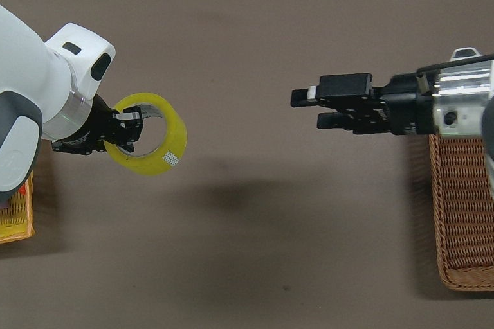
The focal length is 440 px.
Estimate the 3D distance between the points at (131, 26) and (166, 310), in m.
0.562
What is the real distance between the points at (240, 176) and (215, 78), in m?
0.204
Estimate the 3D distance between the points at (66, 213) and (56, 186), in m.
0.055
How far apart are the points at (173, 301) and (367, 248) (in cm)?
38.4
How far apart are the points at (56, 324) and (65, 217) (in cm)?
20.1
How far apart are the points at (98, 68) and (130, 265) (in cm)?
45.7
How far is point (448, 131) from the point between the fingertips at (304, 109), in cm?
18.5
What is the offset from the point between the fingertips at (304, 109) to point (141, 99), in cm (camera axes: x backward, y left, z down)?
-2.5, 22.6, -1.8
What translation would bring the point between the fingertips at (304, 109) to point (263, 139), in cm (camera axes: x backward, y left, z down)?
-25.6, 2.4, 1.1
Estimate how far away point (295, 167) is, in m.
0.854
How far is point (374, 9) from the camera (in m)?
0.885
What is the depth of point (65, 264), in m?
0.843
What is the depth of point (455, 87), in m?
0.458
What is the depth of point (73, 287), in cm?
83.9
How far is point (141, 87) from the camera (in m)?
0.874
